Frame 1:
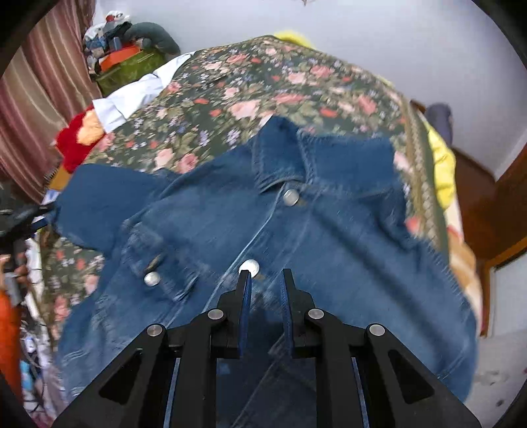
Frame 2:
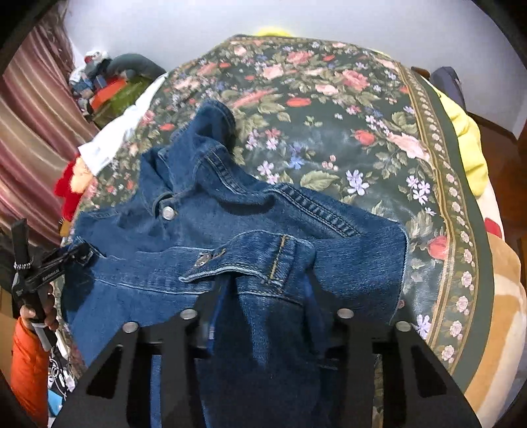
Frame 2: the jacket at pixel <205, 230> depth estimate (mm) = 185
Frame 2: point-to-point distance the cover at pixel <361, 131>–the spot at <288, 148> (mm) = 77
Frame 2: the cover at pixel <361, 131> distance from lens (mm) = 171
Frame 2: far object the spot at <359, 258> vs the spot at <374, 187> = spot at <374, 187>
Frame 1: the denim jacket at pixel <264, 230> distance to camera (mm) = 213
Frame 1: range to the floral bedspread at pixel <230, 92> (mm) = 429
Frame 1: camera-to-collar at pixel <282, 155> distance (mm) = 235
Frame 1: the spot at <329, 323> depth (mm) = 69
